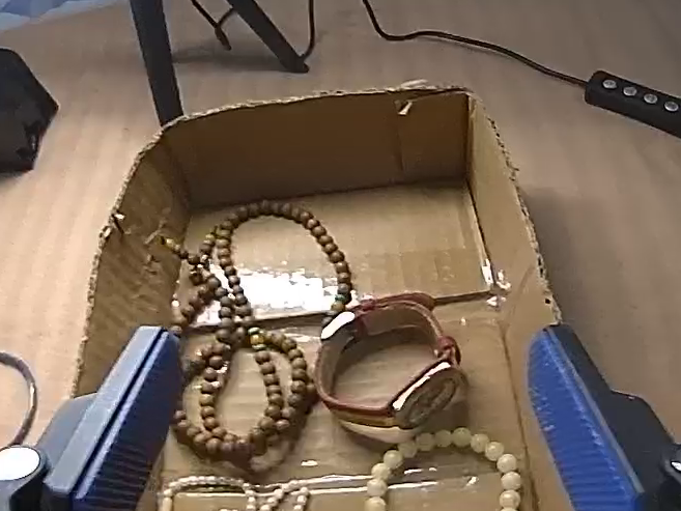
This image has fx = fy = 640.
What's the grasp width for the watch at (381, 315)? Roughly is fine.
6 cm

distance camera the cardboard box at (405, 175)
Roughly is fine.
33 cm

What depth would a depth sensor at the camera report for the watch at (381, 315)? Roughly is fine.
27 cm

